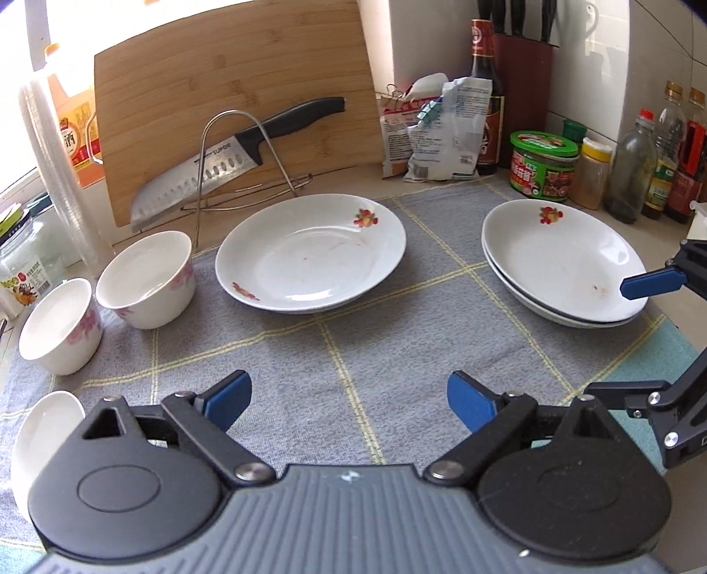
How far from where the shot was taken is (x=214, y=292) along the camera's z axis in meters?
0.310

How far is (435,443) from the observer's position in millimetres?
192

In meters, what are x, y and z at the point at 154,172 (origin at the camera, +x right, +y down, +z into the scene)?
(-0.236, -0.148, 0.327)

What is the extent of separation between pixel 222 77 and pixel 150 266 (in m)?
0.235

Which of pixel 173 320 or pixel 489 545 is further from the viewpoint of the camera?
pixel 173 320

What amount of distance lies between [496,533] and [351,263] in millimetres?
288

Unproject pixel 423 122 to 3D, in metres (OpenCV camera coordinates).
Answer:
(0.097, -0.231, 0.390)

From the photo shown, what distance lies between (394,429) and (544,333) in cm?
15.0

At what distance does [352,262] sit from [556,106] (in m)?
0.462

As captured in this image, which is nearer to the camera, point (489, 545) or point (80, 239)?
point (489, 545)

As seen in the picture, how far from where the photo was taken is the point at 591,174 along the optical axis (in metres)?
0.355

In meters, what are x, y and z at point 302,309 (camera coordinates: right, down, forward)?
(-0.035, 0.010, 0.243)

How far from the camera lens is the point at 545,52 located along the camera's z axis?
33.1 cm

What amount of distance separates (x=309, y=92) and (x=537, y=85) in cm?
35.4

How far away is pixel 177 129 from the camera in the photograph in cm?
31.5

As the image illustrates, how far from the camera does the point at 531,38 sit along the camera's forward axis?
32.1 cm

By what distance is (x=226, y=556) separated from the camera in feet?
0.117

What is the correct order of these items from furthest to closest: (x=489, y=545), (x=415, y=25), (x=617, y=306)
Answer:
1. (x=415, y=25)
2. (x=617, y=306)
3. (x=489, y=545)

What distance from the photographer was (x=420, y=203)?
40.0cm

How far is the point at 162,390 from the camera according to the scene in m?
0.232

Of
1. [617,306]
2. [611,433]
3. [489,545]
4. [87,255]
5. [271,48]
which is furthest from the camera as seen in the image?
[87,255]

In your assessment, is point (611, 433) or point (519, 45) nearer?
point (611, 433)

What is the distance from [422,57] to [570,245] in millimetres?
360
